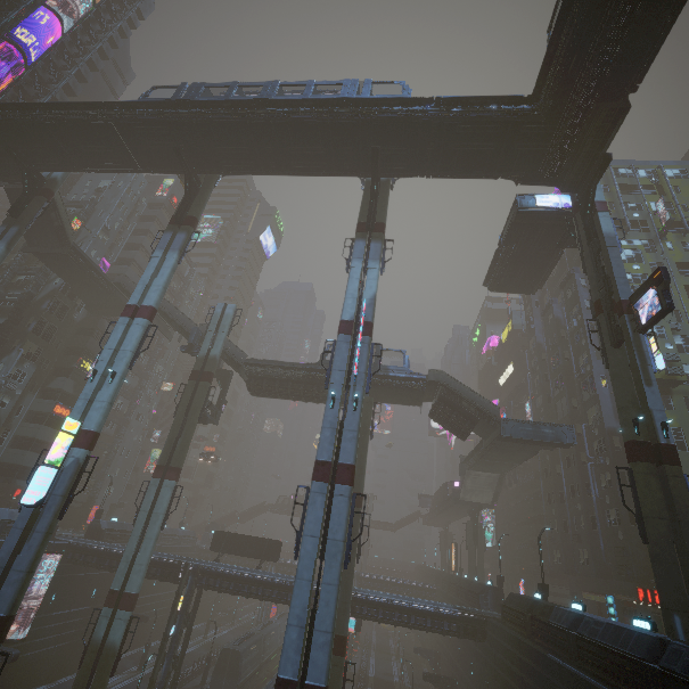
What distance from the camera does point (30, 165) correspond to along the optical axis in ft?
107

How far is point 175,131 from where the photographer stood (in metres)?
28.1

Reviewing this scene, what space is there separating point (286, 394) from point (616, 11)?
34.5 m

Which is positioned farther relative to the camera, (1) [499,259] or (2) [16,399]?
(2) [16,399]

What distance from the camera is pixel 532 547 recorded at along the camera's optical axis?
51.3 meters

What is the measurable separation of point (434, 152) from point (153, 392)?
197ft

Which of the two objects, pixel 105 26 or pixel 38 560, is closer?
pixel 38 560

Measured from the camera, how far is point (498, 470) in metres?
44.4

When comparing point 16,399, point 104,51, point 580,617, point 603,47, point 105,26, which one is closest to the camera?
point 580,617

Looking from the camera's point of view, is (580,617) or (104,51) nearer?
(580,617)

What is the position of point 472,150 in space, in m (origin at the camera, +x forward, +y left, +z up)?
(26.19, -9.07, 13.75)

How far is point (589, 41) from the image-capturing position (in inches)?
793

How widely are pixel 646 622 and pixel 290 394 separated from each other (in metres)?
28.8

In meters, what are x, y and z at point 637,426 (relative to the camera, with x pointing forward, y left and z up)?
(18.76, -15.11, -4.25)

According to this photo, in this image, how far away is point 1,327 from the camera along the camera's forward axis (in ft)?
132

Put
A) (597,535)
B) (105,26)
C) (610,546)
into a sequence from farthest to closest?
(105,26)
(597,535)
(610,546)

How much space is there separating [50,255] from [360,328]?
3805 centimetres

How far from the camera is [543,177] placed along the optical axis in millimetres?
27093

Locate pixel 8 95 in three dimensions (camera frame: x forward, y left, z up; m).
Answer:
(37.91, 34.58, 25.63)

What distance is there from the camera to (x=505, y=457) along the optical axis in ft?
127

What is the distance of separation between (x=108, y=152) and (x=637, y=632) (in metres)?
44.6

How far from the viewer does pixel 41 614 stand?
109ft

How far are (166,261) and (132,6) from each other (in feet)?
157
